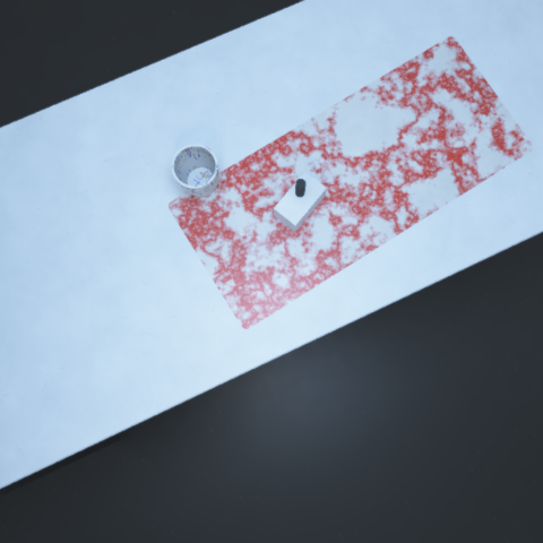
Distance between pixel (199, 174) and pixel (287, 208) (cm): 15.5
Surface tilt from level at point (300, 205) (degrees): 0
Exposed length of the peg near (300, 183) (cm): 4.3
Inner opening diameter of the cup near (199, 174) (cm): 5.9
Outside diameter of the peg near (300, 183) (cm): 1.4
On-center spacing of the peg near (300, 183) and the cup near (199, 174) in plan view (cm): 15.3
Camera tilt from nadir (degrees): 9
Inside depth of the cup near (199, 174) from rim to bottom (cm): 6.7
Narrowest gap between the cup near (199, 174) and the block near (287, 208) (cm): 9.3
